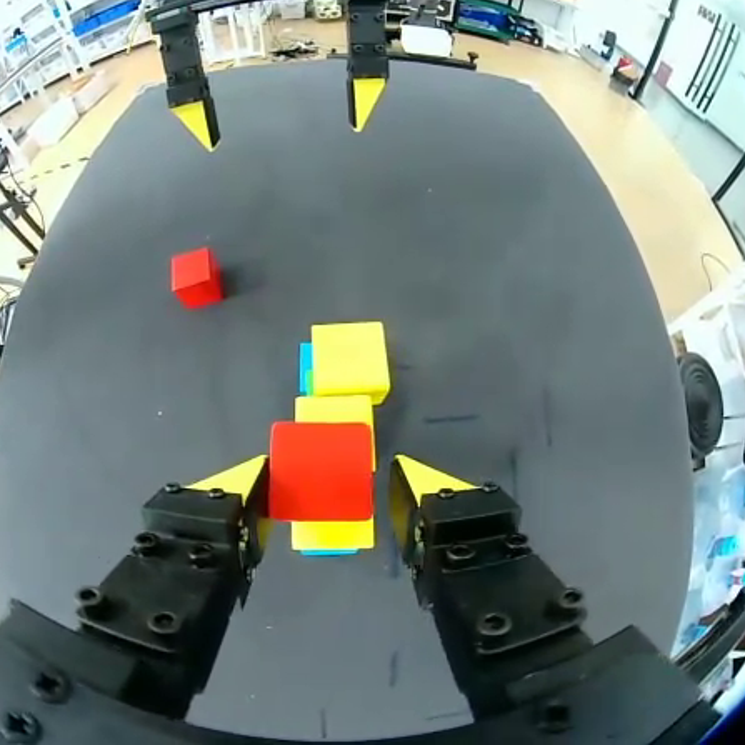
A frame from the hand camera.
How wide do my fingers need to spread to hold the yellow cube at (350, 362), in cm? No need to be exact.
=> 3 centimeters
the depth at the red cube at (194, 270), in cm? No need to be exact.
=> 23 centimeters
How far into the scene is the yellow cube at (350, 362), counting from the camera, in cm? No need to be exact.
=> 14 centimeters
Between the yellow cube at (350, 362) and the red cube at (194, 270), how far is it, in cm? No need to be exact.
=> 15 centimeters
